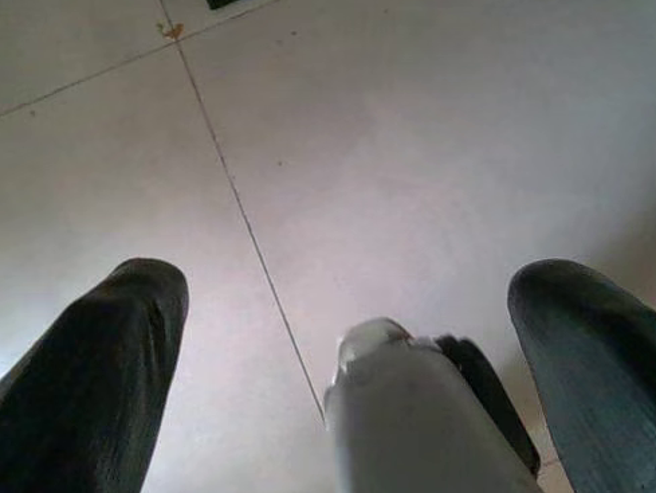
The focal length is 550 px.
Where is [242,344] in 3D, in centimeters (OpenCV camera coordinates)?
(-9.4, 10.7, 59.3)

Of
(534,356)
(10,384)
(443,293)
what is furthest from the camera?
(443,293)

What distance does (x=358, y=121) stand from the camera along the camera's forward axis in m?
0.599

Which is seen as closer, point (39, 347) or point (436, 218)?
point (39, 347)

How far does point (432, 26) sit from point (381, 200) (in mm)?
197

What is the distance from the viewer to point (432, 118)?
59.6cm

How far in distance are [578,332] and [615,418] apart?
0.012 m

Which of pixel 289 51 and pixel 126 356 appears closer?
pixel 126 356

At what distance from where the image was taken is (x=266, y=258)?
0.597 metres

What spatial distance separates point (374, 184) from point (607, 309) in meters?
0.526

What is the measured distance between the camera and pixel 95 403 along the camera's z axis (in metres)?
0.063

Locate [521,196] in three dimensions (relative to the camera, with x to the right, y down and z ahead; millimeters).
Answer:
(207, -53, 592)

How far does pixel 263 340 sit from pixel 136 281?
519 millimetres

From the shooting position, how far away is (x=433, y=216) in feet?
1.947

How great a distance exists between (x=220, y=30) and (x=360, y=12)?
15.6cm

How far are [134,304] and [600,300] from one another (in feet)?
0.216

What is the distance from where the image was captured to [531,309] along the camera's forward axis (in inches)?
3.69

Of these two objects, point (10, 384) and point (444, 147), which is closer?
point (10, 384)

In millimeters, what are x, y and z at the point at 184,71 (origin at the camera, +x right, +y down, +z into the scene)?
(-160, -194, 609)

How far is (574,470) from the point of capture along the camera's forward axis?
83 mm

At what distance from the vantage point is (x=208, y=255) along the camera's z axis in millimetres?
598

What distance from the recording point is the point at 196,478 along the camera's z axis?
590mm

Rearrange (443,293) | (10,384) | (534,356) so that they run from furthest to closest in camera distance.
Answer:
1. (443,293)
2. (534,356)
3. (10,384)
